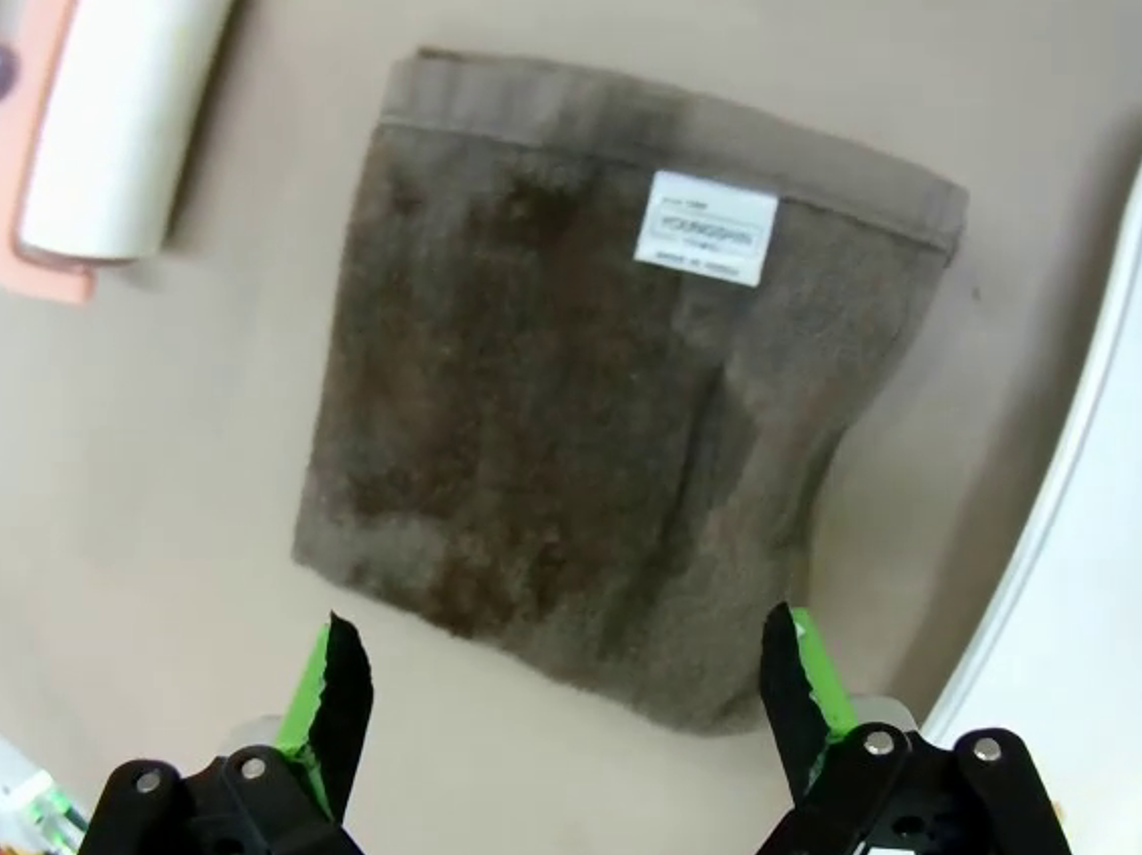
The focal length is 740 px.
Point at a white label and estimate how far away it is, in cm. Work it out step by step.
Location: (705, 228)
Endpoints: (644, 214), (770, 243)
Size in pixels = √((770 - 644)² + (243 - 214)²) = 129 px
Actual size ≈ 3.2 cm
Distance from the camera = focal length × actual size / size in pixels = 740 × 3.2 / 129 = 18.4 cm
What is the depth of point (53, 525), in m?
0.29
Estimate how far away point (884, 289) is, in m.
0.17
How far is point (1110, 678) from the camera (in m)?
0.17
